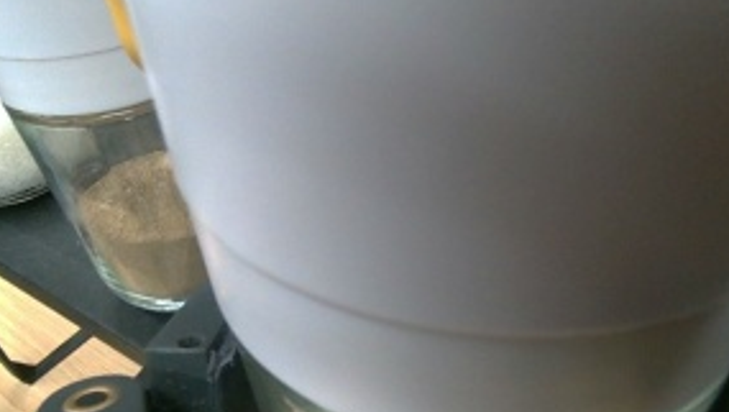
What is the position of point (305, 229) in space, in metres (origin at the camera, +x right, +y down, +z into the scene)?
(-0.005, 0.002, 0.046)

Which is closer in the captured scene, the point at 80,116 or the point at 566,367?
the point at 566,367

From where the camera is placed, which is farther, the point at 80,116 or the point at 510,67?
the point at 80,116

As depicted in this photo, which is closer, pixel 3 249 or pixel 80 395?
pixel 80 395

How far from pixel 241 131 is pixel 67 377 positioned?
1.518 ft

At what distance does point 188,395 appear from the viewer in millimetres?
71

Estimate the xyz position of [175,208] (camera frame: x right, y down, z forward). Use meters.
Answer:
(-0.060, 0.001, 0.180)

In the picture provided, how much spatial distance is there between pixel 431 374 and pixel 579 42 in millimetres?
32

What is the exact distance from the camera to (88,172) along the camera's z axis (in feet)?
0.566

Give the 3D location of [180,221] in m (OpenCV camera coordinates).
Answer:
(-0.058, 0.005, 0.182)

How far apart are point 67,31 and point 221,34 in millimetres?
132

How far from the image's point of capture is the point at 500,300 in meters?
0.044

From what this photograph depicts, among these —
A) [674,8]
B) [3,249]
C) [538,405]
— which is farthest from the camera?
[3,249]

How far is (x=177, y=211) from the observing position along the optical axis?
181mm

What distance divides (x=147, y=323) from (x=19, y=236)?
9.1 cm

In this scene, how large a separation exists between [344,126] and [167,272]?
6.45 inches

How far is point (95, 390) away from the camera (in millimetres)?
66

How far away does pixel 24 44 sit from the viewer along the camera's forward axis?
0.497 ft

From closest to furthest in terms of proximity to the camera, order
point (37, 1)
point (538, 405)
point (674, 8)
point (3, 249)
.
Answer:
point (674, 8)
point (538, 405)
point (37, 1)
point (3, 249)

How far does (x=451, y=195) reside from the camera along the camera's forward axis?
0.039 m

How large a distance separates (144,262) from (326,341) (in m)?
0.150

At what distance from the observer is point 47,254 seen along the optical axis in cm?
23.1

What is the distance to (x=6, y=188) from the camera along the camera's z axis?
0.257 metres
